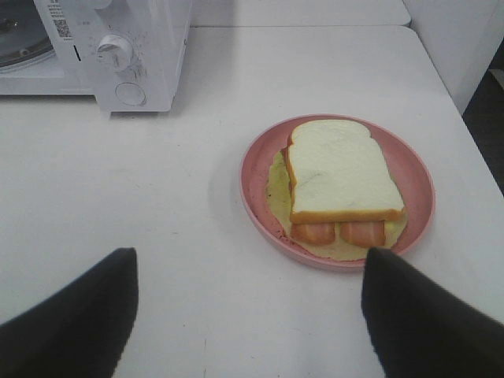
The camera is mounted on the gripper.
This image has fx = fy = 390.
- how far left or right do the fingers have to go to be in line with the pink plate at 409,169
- Right by 18.8 cm.
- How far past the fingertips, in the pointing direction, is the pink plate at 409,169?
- Roughly 32.0 cm.
